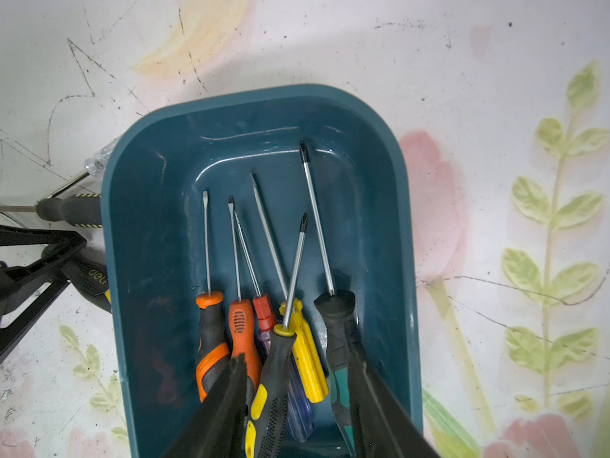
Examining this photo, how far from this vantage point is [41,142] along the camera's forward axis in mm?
221

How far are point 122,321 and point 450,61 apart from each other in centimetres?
26.1

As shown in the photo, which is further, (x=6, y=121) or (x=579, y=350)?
(x=6, y=121)

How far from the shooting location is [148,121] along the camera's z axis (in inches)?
5.48

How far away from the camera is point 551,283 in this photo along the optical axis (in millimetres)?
178

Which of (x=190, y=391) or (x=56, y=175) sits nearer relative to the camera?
(x=190, y=391)

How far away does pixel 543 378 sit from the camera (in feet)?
0.60

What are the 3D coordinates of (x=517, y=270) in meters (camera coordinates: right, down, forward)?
(0.144, 0.026, 0.180)

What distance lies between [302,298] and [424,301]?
0.289ft

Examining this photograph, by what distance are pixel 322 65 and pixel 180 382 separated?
24.2 cm

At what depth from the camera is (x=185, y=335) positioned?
0.646ft

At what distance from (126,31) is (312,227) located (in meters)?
0.21

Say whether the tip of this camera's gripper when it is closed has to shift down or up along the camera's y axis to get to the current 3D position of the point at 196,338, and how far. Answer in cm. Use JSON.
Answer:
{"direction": "down", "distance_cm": 3.3}

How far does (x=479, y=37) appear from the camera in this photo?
0.17 metres

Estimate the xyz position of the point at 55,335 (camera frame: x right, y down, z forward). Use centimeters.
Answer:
(-23.7, 9.4, 23.3)

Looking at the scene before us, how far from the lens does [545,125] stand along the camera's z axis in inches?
6.76

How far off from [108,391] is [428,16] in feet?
1.26

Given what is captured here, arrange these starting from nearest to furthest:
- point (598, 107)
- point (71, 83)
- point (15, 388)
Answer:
1. point (598, 107)
2. point (71, 83)
3. point (15, 388)

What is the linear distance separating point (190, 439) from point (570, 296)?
0.23 meters

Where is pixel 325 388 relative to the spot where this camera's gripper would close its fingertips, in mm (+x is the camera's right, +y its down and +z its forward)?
(17, 60, 95)

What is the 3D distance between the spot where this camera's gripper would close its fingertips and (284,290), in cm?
10.2

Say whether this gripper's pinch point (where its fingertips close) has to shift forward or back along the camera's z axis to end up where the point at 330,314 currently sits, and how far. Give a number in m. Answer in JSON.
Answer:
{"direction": "forward", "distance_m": 0.073}

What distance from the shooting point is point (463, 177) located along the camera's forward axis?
0.590ft

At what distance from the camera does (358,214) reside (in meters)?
0.19

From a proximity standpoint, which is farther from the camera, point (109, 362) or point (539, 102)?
point (109, 362)

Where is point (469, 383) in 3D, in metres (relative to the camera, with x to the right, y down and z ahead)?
(0.117, 0.103, 0.190)

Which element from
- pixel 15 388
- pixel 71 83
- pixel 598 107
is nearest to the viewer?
pixel 598 107
